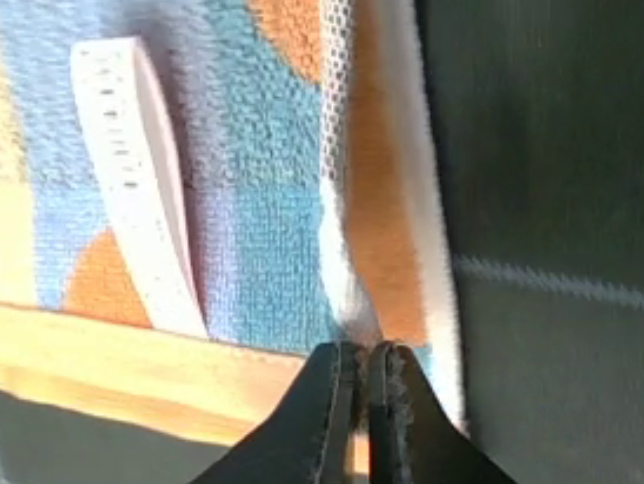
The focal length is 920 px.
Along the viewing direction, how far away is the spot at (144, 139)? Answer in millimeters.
180 millimeters
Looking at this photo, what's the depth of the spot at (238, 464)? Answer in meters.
0.093 meters
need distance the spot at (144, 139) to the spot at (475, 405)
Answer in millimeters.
83 millimeters
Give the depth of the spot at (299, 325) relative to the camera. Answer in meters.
0.186 meters
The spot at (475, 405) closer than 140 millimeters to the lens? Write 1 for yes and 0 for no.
0
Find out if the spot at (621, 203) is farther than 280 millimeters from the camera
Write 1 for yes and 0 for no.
0
